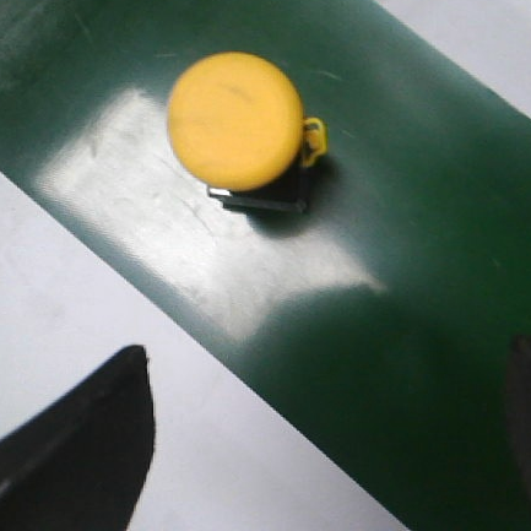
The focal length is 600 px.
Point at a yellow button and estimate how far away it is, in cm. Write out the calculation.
Location: (236, 108)
Edges: (235, 53), (235, 190)
Size in the image = 190 - 53 = 137 px
Real size ≈ 3.8 cm
Depth = focal length · real size / size in the image = 600 · 3.8 / 137 = 16.6 cm
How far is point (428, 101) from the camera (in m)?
0.235
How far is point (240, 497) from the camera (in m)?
0.287
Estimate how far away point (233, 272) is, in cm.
23.0
